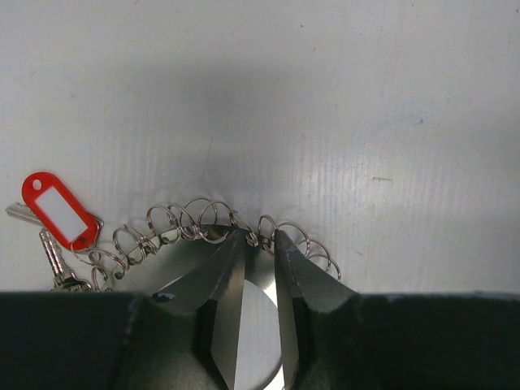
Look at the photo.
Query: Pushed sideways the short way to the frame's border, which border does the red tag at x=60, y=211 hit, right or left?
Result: left
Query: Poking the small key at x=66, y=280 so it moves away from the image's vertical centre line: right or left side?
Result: right
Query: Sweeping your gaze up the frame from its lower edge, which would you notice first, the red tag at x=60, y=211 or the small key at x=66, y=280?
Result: the small key
